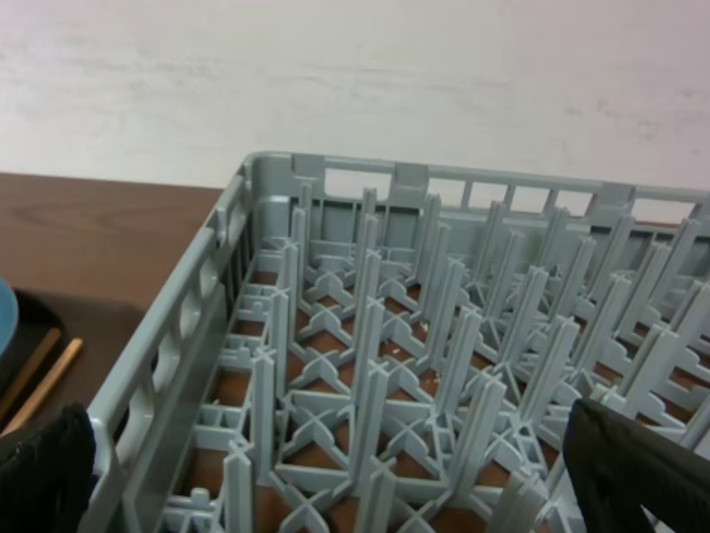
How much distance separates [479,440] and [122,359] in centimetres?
16.9

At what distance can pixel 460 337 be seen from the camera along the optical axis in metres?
0.27

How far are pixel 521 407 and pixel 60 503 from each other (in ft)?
0.93

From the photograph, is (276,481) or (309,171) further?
(309,171)

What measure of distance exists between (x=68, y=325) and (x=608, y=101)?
581 mm

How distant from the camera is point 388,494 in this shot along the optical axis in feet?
0.59

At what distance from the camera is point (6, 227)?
0.46 m

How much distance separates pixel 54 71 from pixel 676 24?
0.66 m

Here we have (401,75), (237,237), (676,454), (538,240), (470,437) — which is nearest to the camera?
(676,454)

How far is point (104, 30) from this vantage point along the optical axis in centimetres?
49.7

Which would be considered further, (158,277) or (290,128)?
(290,128)

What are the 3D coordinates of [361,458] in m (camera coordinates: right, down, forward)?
(0.003, 0.097, 0.248)

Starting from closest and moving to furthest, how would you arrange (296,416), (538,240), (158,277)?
1. (296,416)
2. (158,277)
3. (538,240)

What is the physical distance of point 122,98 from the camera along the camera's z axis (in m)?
0.53

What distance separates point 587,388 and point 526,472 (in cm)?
10.1

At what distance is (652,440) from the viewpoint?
0.08 m

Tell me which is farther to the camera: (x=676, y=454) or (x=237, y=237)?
(x=237, y=237)

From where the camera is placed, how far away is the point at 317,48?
515 millimetres

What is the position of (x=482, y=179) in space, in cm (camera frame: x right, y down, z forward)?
(11.4, -7.8, 44.7)

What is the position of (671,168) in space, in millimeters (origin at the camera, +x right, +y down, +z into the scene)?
(371, -115, 598)

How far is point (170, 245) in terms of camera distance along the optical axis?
0.47 m

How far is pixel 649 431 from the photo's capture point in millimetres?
82

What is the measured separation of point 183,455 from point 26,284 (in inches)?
9.57
